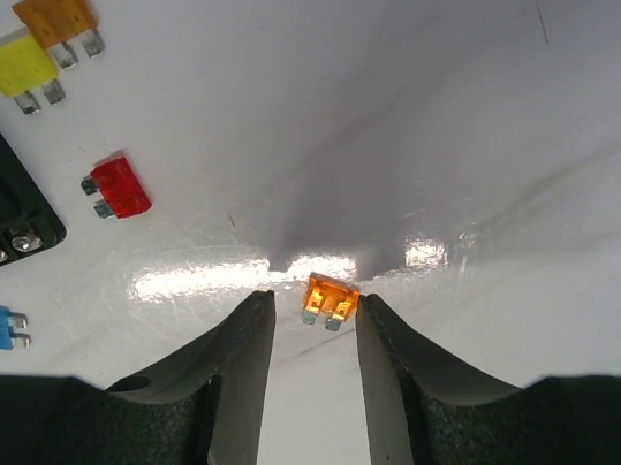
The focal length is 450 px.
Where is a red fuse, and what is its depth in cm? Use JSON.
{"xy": [125, 199], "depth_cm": 14.7}
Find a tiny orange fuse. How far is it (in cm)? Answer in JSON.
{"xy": [332, 299], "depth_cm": 16.5}
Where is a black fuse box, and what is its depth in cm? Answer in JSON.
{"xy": [4, 221], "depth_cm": 13.7}
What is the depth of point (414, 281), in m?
0.161
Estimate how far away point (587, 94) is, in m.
0.130
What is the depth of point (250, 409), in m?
0.103
